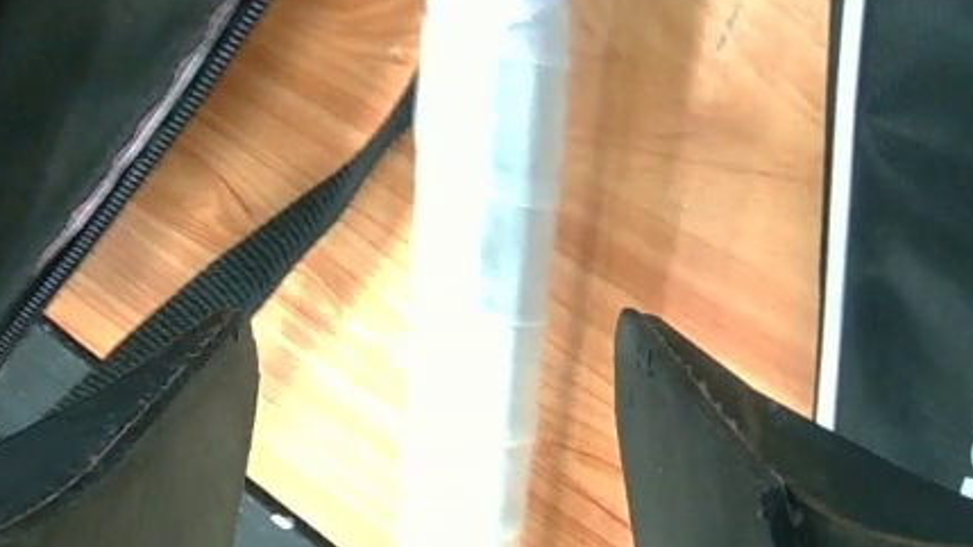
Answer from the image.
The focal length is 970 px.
In the approach direction, what's the distance between the fingertips and the racket handle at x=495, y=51?
(A) 6.0 cm
(B) 3.8 cm
Answer:
(B) 3.8 cm
Operator check: the racket handle left or right of TCP?
(A) left
(B) right
Answer:
(B) right
